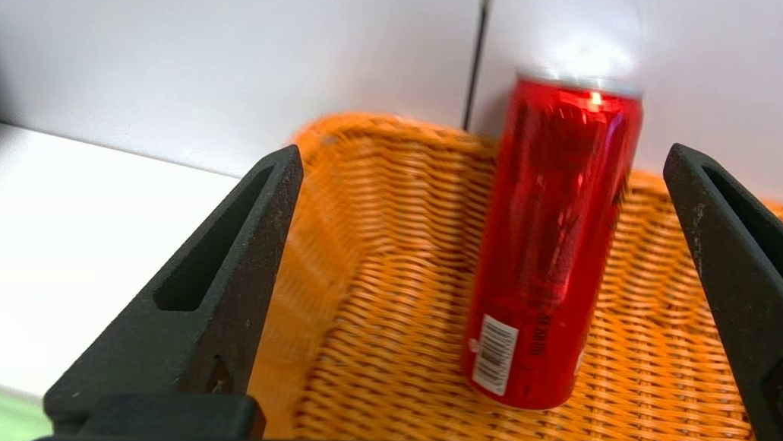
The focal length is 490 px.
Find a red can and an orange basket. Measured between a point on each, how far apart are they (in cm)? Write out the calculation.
Red can: at (568, 147), depth ≈ 19.5 cm
Orange basket: at (359, 381), depth ≈ 25.0 cm
Difference in the image plane ≈ 14.7 cm
Depth difference = 25.0 − 19.5 = 5.5 cm
Straight-line distance = √(difference in the image plane² + depth difference²) = √(14.7² + 5.5²) = 15.7 cm
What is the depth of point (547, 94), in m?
0.199
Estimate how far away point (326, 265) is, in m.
0.269
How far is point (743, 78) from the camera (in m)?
0.222
